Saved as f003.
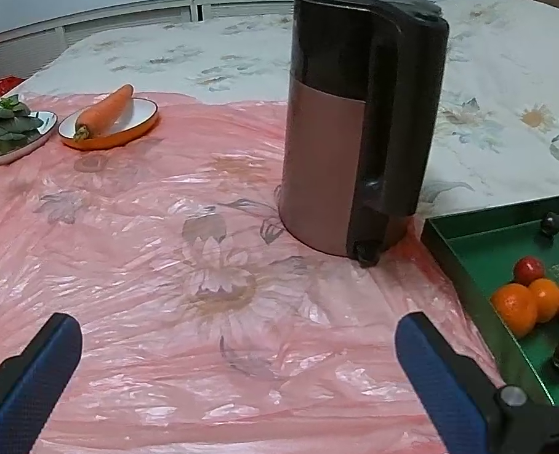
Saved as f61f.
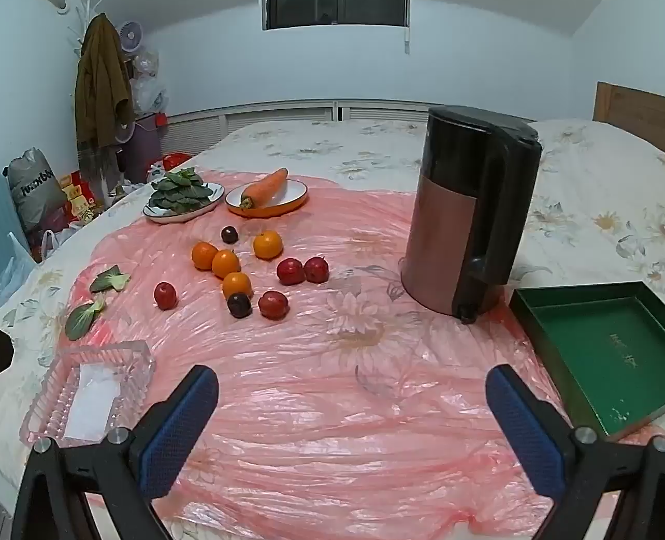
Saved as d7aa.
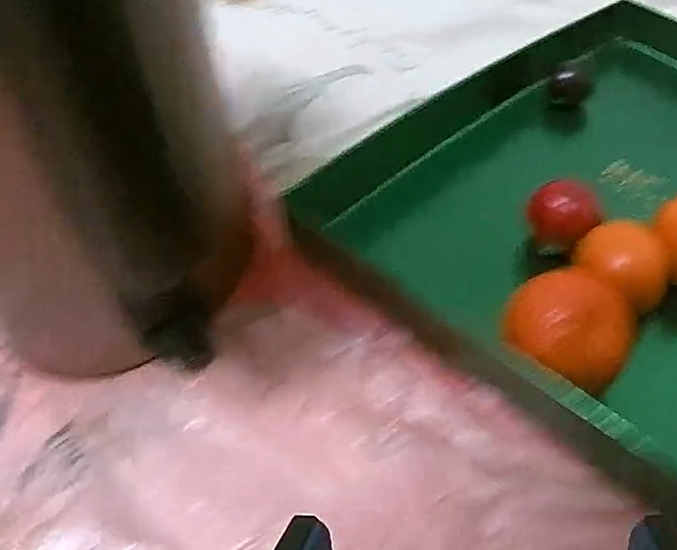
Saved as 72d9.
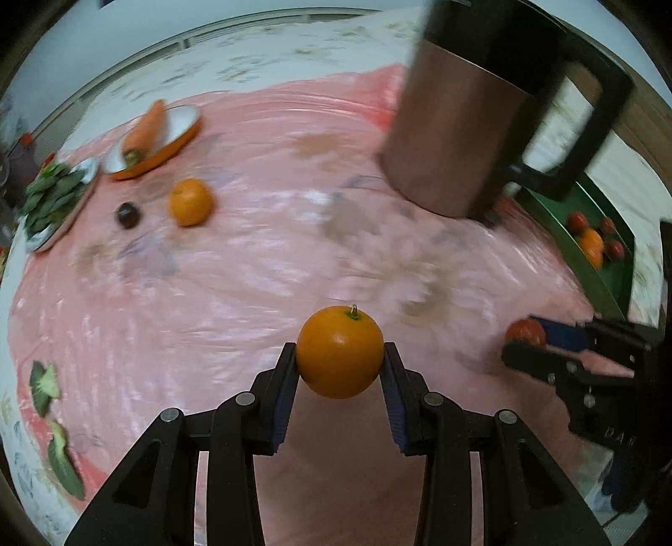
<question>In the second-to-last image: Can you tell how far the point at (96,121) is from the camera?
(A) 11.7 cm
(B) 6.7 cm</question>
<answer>A</answer>
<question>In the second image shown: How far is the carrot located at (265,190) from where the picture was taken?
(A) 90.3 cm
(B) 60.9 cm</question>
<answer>B</answer>
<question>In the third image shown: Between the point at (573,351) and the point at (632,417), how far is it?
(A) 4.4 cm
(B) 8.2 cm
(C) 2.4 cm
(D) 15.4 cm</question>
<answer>A</answer>
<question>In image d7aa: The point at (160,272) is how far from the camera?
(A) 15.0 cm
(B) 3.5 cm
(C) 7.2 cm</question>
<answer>A</answer>
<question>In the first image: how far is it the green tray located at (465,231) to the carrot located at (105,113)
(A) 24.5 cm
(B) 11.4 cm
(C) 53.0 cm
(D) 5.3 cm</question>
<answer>C</answer>
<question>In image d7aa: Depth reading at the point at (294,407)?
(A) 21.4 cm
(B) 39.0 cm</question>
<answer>A</answer>
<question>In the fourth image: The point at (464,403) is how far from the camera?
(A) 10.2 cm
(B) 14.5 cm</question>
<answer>B</answer>
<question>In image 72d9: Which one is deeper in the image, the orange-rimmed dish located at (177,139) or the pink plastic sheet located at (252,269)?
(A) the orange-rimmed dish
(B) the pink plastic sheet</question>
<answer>A</answer>
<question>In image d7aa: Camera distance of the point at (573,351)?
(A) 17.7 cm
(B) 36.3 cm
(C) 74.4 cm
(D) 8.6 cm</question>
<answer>A</answer>
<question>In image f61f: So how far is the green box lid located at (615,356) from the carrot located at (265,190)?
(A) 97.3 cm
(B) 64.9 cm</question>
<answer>B</answer>
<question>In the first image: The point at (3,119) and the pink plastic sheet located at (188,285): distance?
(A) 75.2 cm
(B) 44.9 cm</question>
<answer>B</answer>
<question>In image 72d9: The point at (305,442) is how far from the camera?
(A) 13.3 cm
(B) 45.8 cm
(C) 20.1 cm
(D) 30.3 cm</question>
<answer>A</answer>
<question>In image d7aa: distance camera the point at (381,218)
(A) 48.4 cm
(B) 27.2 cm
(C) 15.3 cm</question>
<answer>B</answer>
